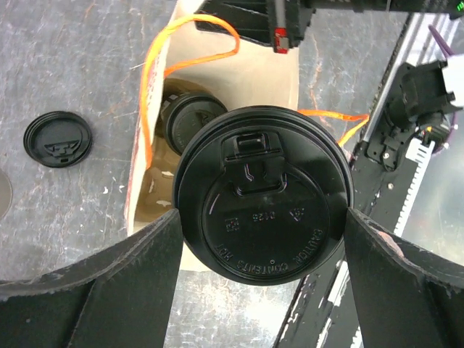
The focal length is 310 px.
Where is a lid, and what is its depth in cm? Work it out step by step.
Pixel: (58, 133)
Opposite edges: (58, 111), (58, 167)
Size in the image = 167 - 111 = 56 px
True size ≈ 8.9 cm
Distance from the camera = focal length × true size / size in the image = 310 × 8.9 / 56 = 49.3 cm
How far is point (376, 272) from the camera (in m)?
0.101
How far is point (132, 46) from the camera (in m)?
0.537
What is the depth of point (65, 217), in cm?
49.1
